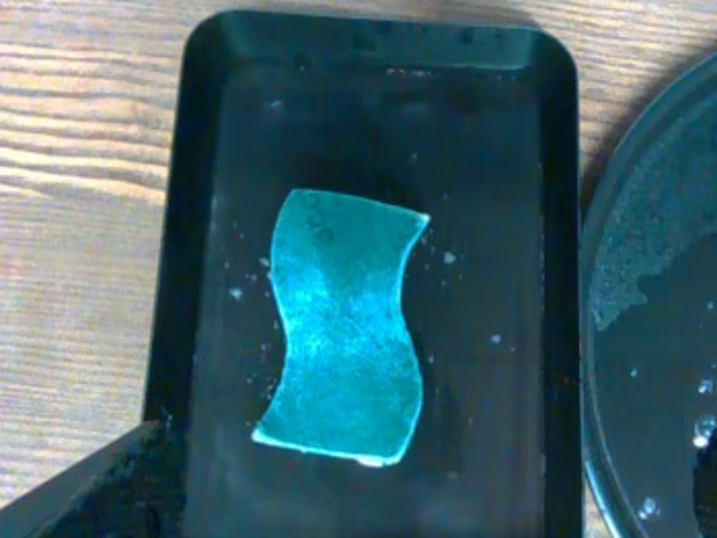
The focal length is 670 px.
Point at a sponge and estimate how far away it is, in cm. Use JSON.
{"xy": [344, 327], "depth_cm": 29.6}
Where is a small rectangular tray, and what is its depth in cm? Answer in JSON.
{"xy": [374, 81], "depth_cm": 35.3}
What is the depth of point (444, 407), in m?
0.321
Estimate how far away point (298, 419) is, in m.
0.287
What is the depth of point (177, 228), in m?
0.302
